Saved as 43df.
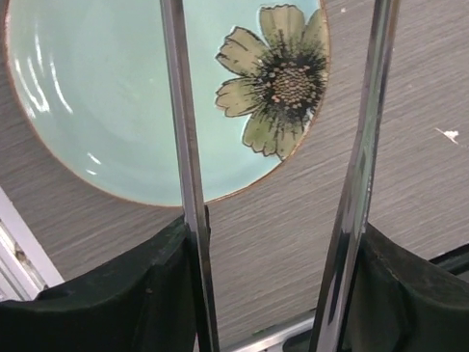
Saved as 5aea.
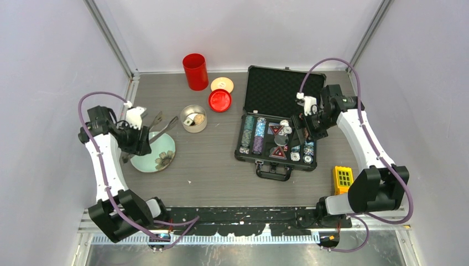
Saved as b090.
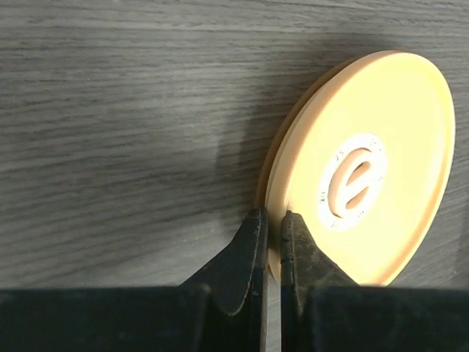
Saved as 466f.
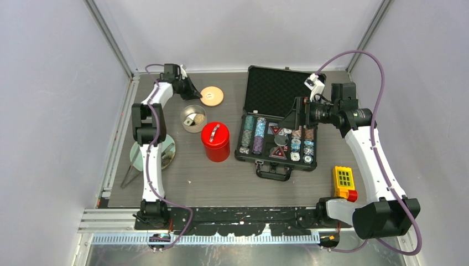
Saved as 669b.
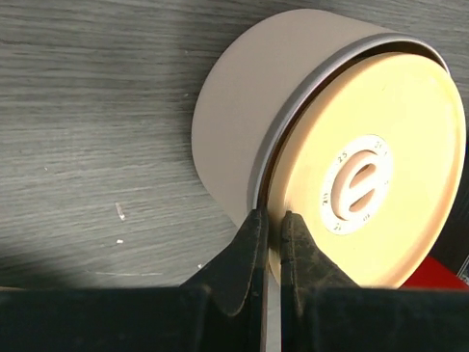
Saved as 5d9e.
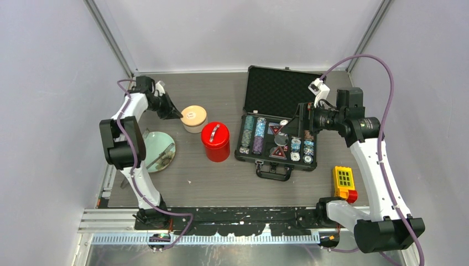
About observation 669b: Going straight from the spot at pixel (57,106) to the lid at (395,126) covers 13.1 centimetres.
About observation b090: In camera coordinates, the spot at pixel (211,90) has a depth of 13.7 centimetres.
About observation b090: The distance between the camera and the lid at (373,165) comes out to 16.4 centimetres.
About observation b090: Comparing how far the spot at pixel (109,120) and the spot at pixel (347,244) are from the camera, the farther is the spot at pixel (347,244).
